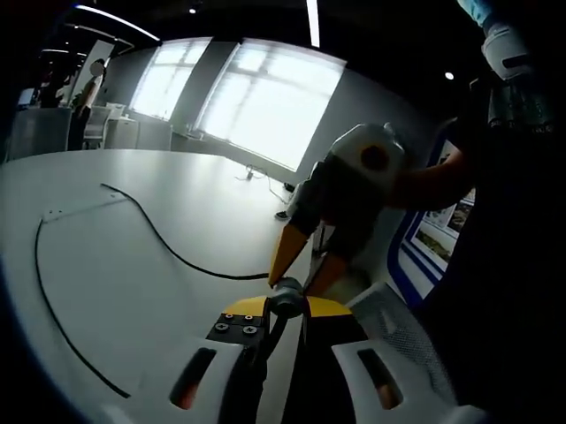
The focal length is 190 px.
Query: Which is closer: the spot at column 277, row 356, the spot at column 281, row 121?
Result: spot at column 277, row 356
Query: Give me the range from the camera to the spot at column 149, row 122. Give it in m.
Result: 1.224
Query: camera to the spot at column 293, row 327 longer than camera to the spot at column 260, row 200? Answer yes or no.
Result: no
Query: Determine whether the spot at column 166, row 321 is positioned at a distance of less than 0.1 m from the camera. Answer yes or no.
Result: no
